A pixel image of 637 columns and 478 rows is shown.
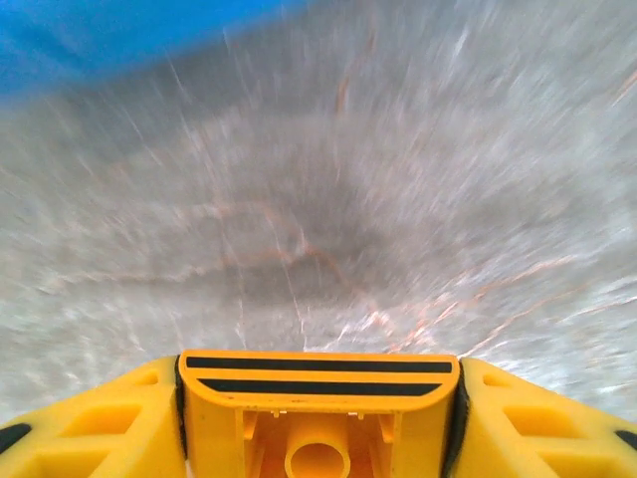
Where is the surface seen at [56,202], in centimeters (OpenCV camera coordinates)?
(-9.4, -1.4, 14.1)

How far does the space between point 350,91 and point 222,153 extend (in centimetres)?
5.1

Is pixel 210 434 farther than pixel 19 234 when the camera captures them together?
No

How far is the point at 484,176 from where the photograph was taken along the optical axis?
0.139 metres

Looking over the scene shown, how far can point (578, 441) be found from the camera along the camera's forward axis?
0.059m

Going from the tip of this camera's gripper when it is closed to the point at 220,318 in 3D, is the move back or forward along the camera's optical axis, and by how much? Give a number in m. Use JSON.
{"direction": "forward", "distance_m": 0.050}

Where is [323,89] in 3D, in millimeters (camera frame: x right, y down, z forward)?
(4, -53, 138)

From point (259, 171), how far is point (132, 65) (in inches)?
2.30

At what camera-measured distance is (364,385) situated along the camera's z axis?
7.5cm

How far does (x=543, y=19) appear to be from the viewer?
0.444 feet

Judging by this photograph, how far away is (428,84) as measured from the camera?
0.137m

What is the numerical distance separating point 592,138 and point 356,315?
4.14 inches

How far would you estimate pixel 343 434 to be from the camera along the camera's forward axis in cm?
7.4

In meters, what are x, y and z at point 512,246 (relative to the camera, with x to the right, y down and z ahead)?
(0.072, 0.002, 0.141)

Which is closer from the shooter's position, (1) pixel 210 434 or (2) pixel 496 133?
(1) pixel 210 434

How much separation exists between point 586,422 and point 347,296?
0.282 ft

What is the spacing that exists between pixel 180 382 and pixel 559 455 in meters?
0.067

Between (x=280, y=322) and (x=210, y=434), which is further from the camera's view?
(x=280, y=322)

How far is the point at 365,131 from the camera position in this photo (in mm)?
139

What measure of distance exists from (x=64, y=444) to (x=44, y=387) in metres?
0.113

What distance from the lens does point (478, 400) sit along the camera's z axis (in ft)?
0.234

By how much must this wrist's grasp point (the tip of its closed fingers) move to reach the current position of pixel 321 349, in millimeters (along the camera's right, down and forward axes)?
(2, 5, 51)

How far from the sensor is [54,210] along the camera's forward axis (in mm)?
141

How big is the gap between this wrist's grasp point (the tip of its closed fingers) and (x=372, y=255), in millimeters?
60

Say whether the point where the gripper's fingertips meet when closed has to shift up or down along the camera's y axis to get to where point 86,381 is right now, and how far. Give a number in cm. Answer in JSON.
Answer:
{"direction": "down", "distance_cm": 1.9}
